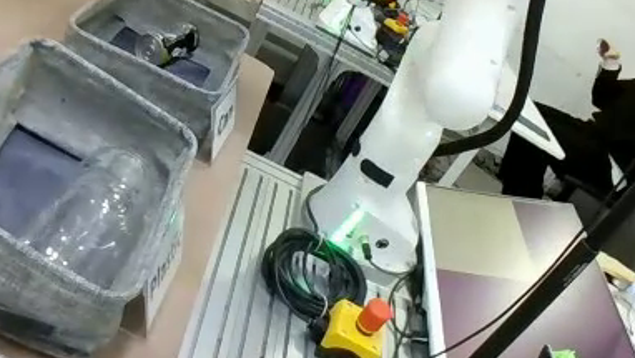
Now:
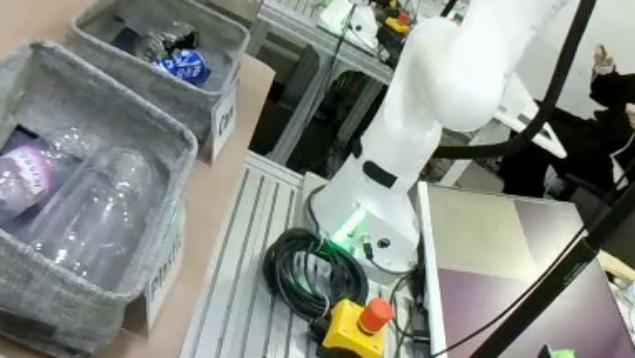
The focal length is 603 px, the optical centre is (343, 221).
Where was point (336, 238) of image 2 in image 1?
[335, 239]
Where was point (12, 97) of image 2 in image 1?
[12, 96]
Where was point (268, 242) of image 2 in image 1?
[266, 242]
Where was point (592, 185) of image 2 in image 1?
[591, 187]
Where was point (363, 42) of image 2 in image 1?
[362, 43]
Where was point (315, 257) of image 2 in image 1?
[313, 257]
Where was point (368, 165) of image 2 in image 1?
[366, 164]
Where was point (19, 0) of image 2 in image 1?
out of view
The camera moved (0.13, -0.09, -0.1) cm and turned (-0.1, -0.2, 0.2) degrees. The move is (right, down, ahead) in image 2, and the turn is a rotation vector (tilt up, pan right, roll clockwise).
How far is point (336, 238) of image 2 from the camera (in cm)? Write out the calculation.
Match in image 1: (335, 239)
Lens distortion: small
Corrected for the turn = (335, 239) rotated by (0.1, 0.2, -0.2) degrees = (337, 238)
Disparity in x = 337 - 336 = 1 px, too small to triangulate
Depth by eye: about 94.5 cm
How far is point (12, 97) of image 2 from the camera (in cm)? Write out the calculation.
Match in image 1: (12, 96)
Lens distortion: too large to triangulate
Depth by eye: about 53.5 cm
